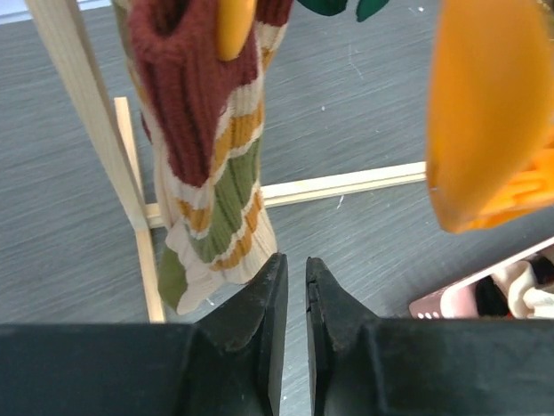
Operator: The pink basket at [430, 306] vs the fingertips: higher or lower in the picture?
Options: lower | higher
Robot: lower
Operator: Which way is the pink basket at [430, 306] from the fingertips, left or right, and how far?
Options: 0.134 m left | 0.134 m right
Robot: 0.134 m right
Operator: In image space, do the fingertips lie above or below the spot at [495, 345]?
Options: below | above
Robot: above
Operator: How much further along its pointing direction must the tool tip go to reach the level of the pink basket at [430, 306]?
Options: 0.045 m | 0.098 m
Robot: 0.098 m
